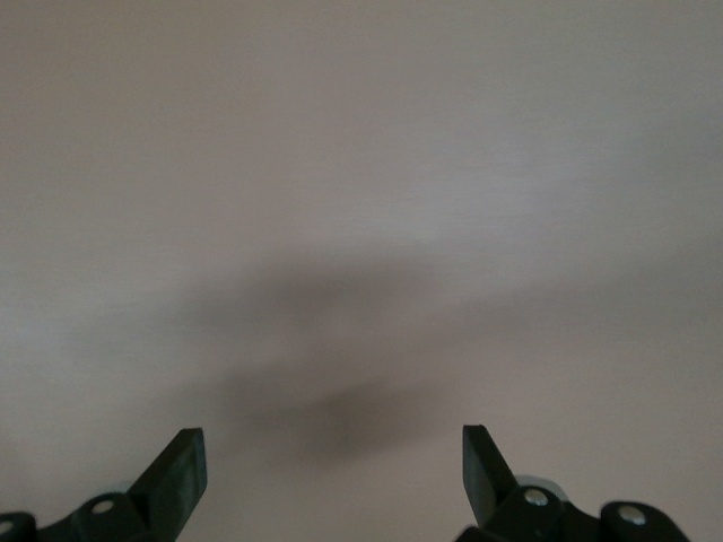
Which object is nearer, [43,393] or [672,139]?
[672,139]

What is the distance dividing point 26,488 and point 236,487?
0.138 meters

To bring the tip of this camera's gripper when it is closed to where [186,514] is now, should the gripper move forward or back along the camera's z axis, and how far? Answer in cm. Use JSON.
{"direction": "back", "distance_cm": 3.1}

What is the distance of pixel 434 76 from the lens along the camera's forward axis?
24.9 centimetres

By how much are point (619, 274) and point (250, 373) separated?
22.4 centimetres

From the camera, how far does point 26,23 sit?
0.262 m

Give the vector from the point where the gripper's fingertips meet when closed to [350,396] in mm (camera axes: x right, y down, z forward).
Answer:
(3, 15, 99)

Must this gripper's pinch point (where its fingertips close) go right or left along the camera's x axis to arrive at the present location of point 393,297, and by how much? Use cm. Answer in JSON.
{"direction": "right", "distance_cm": 2.8}

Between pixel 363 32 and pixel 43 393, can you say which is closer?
pixel 363 32

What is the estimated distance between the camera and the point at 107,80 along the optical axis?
10.27 inches

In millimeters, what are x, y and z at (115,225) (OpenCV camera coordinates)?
(-152, -29, 266)

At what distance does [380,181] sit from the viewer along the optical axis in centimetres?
25.4

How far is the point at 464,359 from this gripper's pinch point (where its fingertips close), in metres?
0.117

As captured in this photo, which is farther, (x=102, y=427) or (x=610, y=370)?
(x=102, y=427)

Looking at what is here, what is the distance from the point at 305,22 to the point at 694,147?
23.1 cm

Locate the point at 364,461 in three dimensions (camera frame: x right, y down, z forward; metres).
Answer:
(0.000, 0.115, 0.265)

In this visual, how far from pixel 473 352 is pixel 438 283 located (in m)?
0.046

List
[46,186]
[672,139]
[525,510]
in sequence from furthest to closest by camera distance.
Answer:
[46,186]
[672,139]
[525,510]

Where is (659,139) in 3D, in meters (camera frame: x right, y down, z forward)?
(0.166, -0.075, 0.243)

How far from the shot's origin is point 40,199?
0.268 m

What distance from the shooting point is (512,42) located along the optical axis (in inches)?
9.65

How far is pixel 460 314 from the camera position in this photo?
0.256m

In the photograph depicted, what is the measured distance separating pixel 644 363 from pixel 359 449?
0.572 ft

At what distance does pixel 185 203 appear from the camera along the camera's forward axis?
0.860 ft

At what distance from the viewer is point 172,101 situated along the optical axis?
259 millimetres

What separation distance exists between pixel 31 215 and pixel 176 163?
9.9 centimetres

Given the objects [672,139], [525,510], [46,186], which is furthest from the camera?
[46,186]
